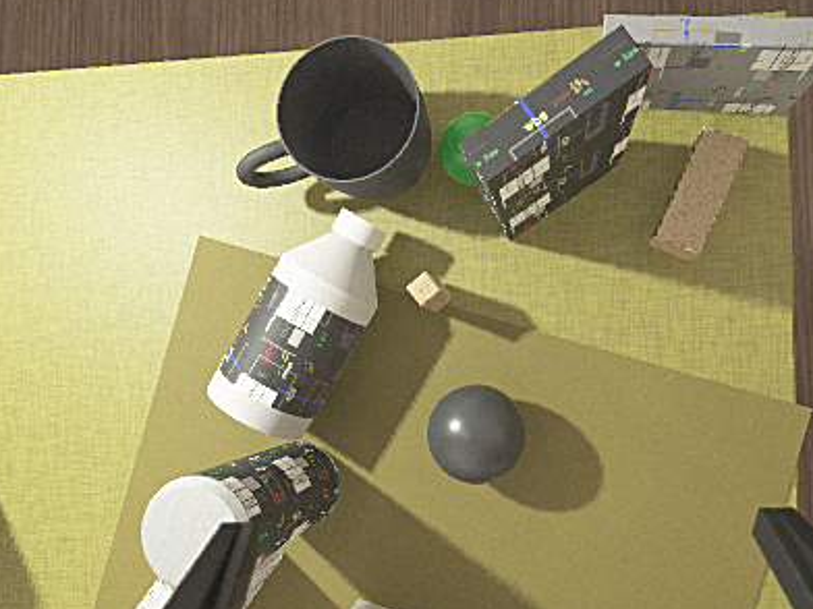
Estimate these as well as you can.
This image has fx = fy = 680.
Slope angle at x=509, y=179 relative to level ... 89 degrees
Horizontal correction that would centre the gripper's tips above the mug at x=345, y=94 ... 19.2 centimetres
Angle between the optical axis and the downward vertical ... 13 degrees
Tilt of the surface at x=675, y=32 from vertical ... 88 degrees
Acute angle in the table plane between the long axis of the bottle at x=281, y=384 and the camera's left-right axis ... 59 degrees
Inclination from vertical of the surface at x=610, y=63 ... 90 degrees
